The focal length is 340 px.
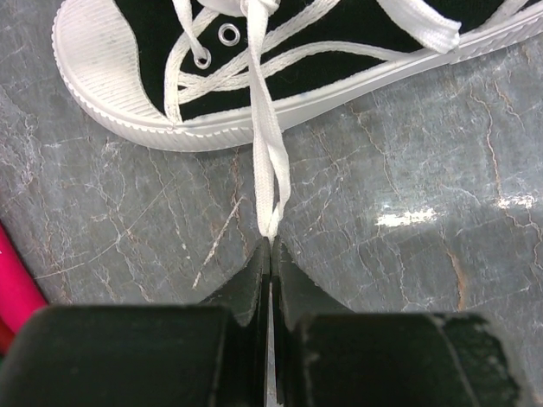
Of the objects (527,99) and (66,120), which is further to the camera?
(66,120)

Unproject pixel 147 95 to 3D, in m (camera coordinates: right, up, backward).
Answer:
(-0.057, 0.050, -0.157)

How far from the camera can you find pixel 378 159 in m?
0.177

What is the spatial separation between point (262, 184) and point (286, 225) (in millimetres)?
49

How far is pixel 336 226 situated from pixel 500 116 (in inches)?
3.82

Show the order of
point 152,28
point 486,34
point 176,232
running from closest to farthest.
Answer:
point 486,34
point 152,28
point 176,232

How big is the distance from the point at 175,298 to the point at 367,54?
175 millimetres

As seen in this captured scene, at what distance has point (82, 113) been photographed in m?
0.211

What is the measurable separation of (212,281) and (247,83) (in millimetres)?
119

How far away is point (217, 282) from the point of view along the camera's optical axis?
0.677 ft

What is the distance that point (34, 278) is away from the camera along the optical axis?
9.24 inches

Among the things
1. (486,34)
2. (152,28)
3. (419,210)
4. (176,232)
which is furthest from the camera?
(176,232)

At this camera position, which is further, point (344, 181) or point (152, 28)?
point (344, 181)

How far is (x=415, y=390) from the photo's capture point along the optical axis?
1.17 inches

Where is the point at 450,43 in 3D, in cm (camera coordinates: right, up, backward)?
(5.8, 5.2, -10.8)

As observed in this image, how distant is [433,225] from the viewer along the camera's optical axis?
176 millimetres

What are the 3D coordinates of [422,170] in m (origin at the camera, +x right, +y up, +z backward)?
(0.078, 0.017, -0.173)

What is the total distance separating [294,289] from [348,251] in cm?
10.3

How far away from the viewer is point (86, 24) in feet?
0.510

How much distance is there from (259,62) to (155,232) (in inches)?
5.02

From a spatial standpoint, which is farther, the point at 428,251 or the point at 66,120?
the point at 66,120

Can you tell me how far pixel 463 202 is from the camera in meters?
0.171

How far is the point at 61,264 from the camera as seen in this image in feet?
0.751
